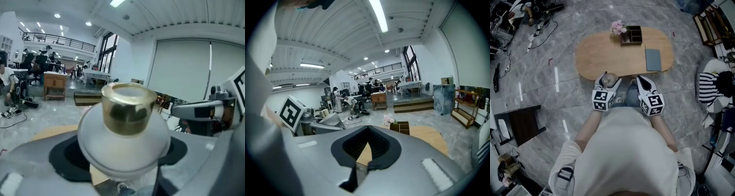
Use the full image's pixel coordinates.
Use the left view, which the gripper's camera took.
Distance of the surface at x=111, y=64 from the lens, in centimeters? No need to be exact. It's 391cm away.
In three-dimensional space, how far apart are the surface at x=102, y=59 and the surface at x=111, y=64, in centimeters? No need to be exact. Best guess: 159cm.
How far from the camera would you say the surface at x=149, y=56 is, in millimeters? 2075mm or so.
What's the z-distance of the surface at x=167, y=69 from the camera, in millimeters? Around 1859mm.
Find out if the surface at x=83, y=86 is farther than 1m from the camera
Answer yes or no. Yes.
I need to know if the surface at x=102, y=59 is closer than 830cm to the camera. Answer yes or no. Yes.
